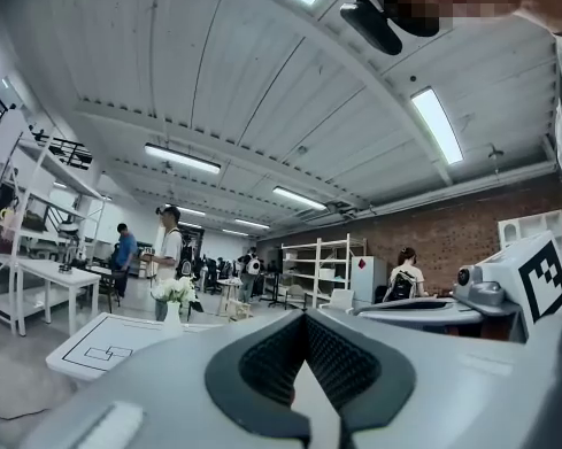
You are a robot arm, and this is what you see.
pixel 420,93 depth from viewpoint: 93.0 cm
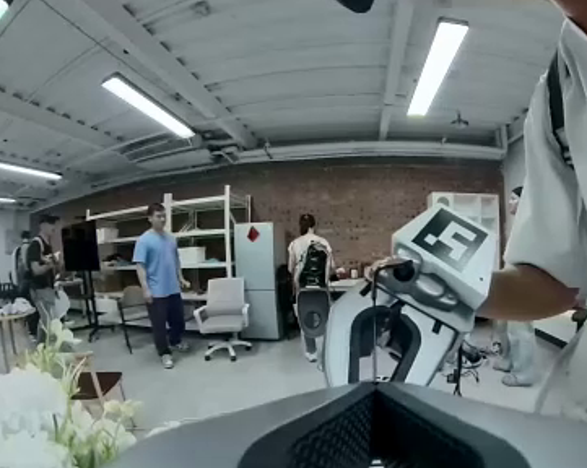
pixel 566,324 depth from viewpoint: 146.1 cm
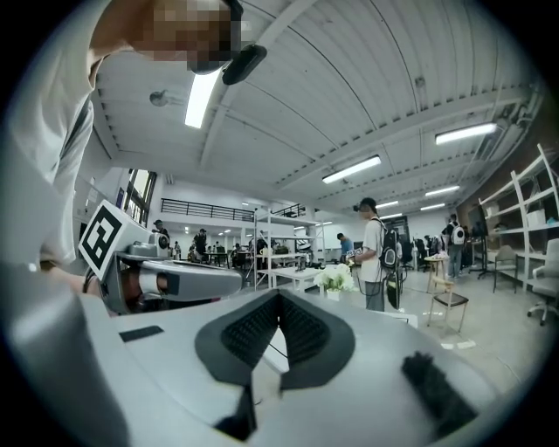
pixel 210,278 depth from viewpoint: 11.6 cm
